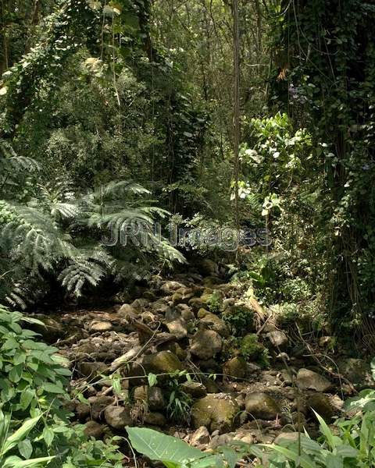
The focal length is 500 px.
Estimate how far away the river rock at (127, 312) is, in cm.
411.7
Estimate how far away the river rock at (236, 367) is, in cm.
344.3
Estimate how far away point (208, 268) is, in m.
5.281
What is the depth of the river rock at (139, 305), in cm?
430.5
